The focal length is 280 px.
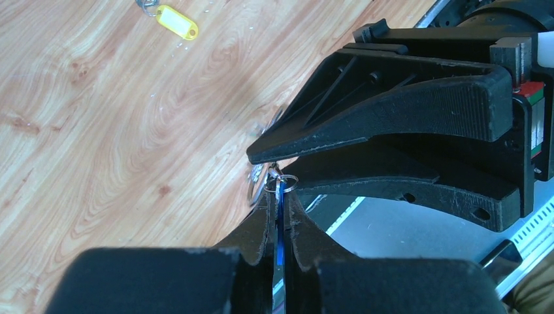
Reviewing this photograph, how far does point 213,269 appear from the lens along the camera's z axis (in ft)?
0.104

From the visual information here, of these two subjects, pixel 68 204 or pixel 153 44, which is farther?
pixel 68 204

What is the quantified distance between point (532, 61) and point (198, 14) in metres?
0.322

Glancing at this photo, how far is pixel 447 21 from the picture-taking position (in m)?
0.386

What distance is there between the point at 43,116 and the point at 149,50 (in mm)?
142

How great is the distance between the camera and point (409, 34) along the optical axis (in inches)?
5.17

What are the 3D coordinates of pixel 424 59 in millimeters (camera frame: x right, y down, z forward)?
(54, -38, 106)

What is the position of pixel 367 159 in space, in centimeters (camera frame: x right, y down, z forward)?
(4.6, 0.0, 15.2)

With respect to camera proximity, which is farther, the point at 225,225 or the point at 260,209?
the point at 225,225

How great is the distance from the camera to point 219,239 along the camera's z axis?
42.0 centimetres

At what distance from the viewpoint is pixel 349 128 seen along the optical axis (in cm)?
12.6

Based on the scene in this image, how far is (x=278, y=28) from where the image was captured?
13.70 inches

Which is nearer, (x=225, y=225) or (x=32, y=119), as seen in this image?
(x=32, y=119)

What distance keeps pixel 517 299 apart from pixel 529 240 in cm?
48.7

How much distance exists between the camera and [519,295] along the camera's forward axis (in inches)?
35.06

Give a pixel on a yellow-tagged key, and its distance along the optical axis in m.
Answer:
[176,21], 0.316 m

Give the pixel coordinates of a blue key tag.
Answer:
(279,226)

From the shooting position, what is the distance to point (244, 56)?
1.145ft

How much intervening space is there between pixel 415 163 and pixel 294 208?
67 mm
